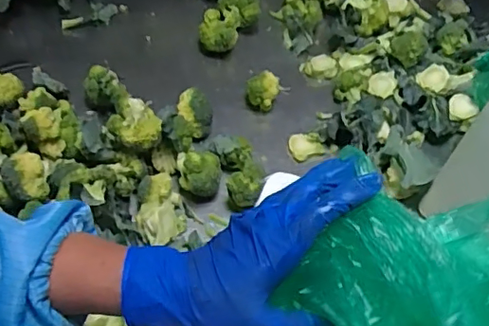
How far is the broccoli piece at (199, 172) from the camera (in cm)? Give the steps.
Edge pixels: (199, 150), (199, 200)
Actual size ≈ 6.7 cm
Apparent size = 200 - 150 = 50 px
Focal length ≈ 530 px
Distance = focal length * actual size / apparent size = 530 * 6.7 / 50 = 71.0 cm
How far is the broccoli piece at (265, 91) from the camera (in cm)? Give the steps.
Edge pixels: (265, 70), (265, 113)
Actual size ≈ 6.6 cm
Apparent size = 113 - 70 = 43 px
Distance = focal length * actual size / apparent size = 530 * 6.6 / 43 = 81.3 cm
